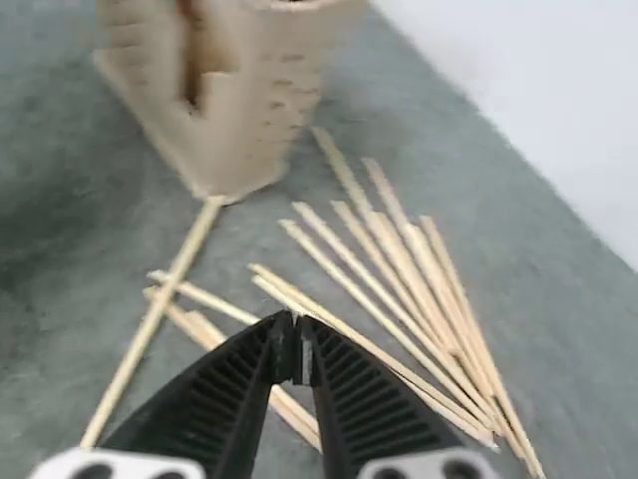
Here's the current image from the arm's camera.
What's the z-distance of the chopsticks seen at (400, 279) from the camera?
322 mm.

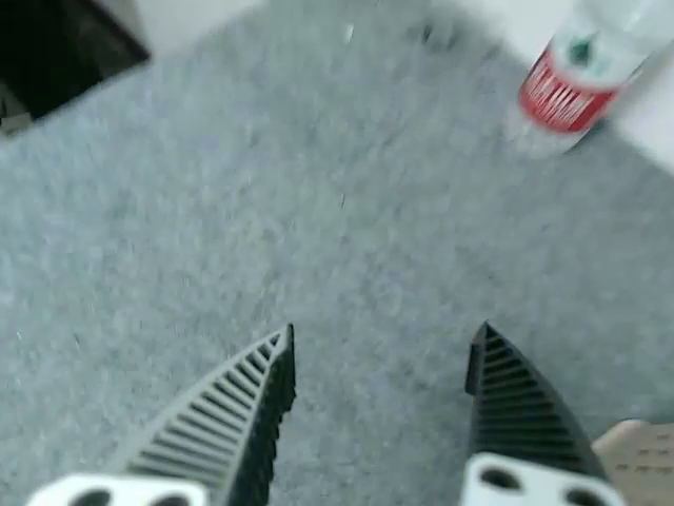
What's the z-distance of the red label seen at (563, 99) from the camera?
331 mm.

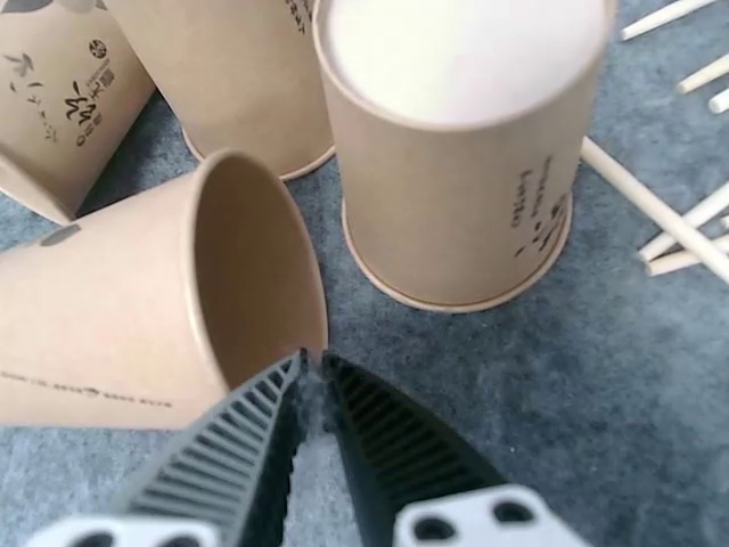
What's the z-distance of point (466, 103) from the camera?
81 mm.

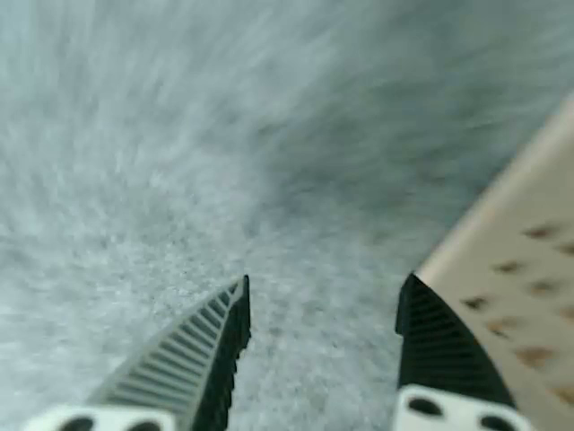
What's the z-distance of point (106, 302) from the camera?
181 mm.

